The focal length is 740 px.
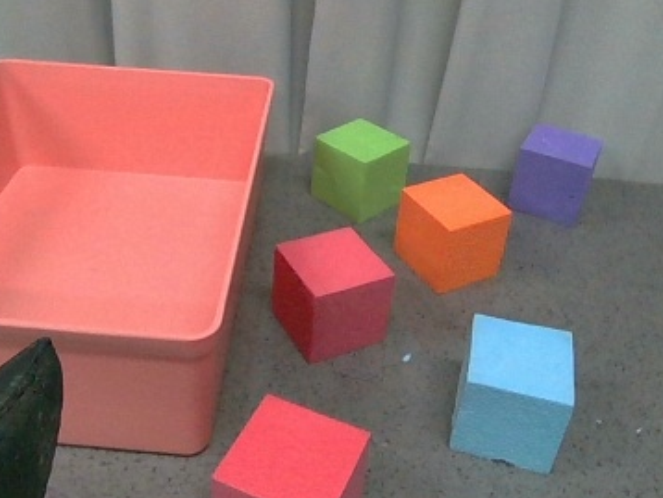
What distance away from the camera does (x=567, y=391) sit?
0.409 metres

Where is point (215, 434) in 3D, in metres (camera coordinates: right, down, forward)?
(-0.069, 0.109, 0.437)

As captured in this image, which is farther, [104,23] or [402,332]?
[104,23]

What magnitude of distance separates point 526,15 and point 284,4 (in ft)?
0.700

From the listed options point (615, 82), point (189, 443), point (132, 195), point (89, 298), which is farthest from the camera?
point (615, 82)

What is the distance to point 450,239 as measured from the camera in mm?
537

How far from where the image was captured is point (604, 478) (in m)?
0.438

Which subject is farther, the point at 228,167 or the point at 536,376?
the point at 228,167

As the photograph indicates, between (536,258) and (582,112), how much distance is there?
0.589 feet

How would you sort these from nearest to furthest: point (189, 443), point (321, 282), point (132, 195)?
point (189, 443), point (321, 282), point (132, 195)

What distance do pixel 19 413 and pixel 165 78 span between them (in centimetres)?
57.4

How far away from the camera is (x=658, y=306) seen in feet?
1.898

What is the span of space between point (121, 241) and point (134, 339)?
25.1cm

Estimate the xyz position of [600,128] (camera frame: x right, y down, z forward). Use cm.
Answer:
(25.7, -11.5, 71.4)

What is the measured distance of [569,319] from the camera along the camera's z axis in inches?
21.88

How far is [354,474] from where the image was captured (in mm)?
361

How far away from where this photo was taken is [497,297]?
571 millimetres

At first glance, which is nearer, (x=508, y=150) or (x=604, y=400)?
(x=604, y=400)

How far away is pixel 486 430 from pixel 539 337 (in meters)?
0.064

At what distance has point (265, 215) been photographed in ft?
2.106

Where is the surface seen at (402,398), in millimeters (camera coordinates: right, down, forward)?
(45, 95, 475)

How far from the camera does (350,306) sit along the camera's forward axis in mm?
479

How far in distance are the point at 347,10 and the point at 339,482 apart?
442 mm
